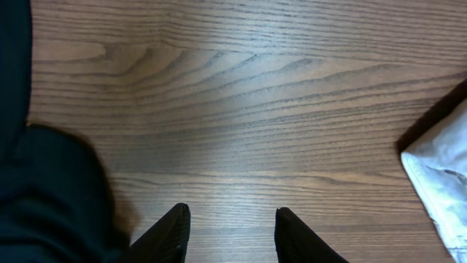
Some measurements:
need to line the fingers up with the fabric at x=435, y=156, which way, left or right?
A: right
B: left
A: right

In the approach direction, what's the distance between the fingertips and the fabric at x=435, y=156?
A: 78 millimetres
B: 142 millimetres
B: 142 millimetres

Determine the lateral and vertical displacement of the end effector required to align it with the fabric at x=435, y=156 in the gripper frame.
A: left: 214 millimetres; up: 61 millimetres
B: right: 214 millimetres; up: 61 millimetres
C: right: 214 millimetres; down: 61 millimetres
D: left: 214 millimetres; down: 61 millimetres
C: right: 214 millimetres; down: 61 millimetres

